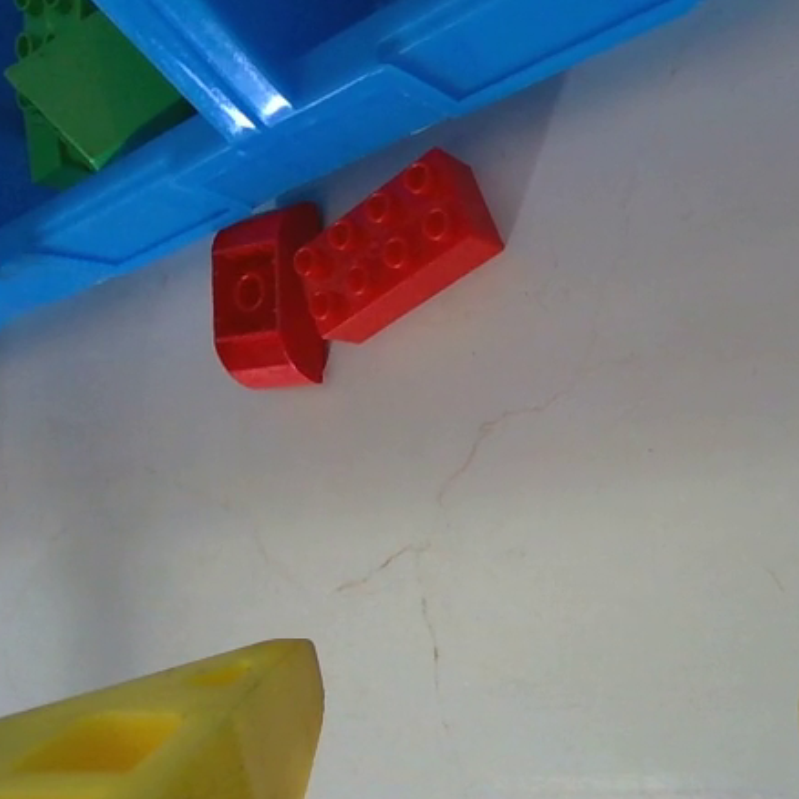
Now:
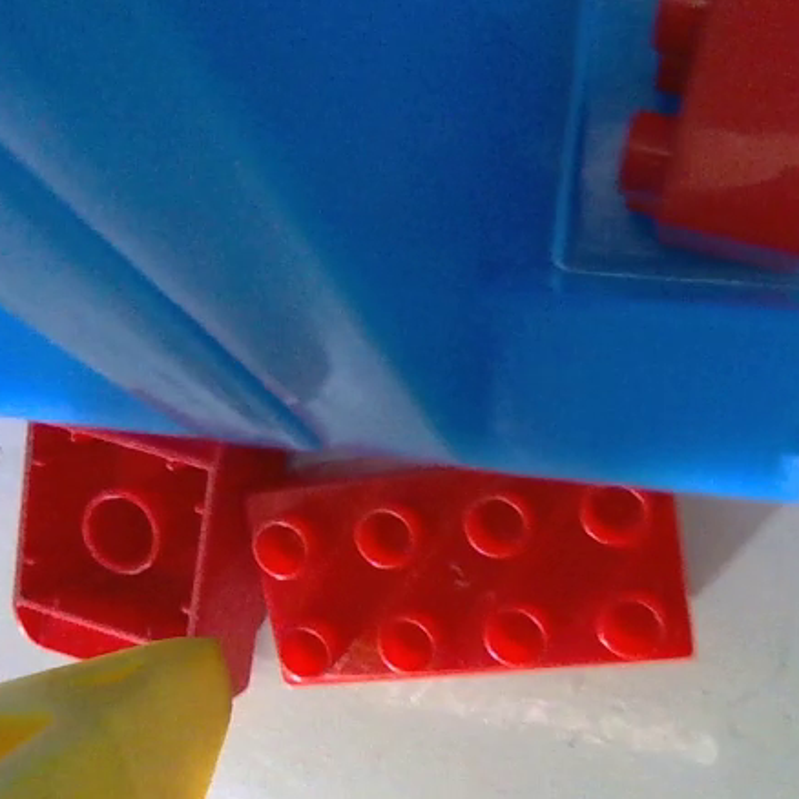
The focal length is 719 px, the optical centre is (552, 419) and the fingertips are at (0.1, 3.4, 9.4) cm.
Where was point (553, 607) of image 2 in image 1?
[406, 231]
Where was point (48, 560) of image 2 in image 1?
[224, 317]
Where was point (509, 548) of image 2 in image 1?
[383, 213]
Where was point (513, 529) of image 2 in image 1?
[382, 204]
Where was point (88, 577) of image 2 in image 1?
[240, 319]
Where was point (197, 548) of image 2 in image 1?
[275, 281]
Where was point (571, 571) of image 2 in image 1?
[410, 213]
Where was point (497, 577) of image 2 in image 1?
[383, 230]
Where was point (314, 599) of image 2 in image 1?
[321, 279]
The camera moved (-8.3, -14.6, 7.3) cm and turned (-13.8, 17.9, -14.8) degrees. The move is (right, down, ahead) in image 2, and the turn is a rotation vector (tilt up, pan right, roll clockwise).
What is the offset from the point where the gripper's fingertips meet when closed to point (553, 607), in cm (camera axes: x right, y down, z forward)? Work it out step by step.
Match in image 1: (406, 231)
Lens distortion: small
Corrected for the turn = (406, 231) rotated by (13.8, -17.9, 14.8) degrees = (211, -81)
Shift in y = -81 − 607 = -688 px
Pixels from centre = -81 − 419 = -500 px
Depth = (focal length × move down − pixels from centre × move ahead) / shift = (719 × (-14.6) − (-500) × 7.3) / (-688) = (-10497.4 − (-3650)) / (-688) = -6847.4 / (-688) = 10.0 cm
Right of the camera = (x − centre x) × depth / focal length = (553 − 552) × 10.0 / 719 = 0.0 cm
Down from the camera = (y − centre y) × depth / focal length = (607 − 419) × 10.0 / 719 = 2.6 cm
From the fingertips = (right, down, depth) − fingertips = (0.0, 2.6, 10.0) − (0.1, 3.4, 9.4) = (-0.1, -0.8, 0.6) cm
Between the fingers? maybe
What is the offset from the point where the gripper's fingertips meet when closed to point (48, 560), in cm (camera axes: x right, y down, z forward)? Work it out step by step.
Match in image 1: (224, 317)
Lens distortion: small
Corrected for the turn = (224, 317) rotated by (13.8, -17.9, 14.8) degrees = (-75, -65)
Shift in y = -65 − 560 = -625 px
Pixels from centre = -65 − 419 = -484 px
Depth = (focal length × move down − pixels from centre × move ahead) / shift = (719 × (-14.6) − (-484) × 7.3) / (-625) = (-10497.4 − (-3533.2)) / (-625) = -6964.2 / (-625) = 11.1 cm
Right of the camera = (x − centre x) × depth / focal length = (48 − 552) × 11.1 / 719 = -7.8 cm
Down from the camera = (y − centre y) × depth / focal length = (560 − 419) × 11.1 / 719 = 2.2 cm
From the fingertips = (right, down, depth) − fingertips = (-7.8, 2.2, 11.1) − (0.1, 3.4, 9.4) = (-7.9, -1.2, 1.7) cm
Between the fingers? no
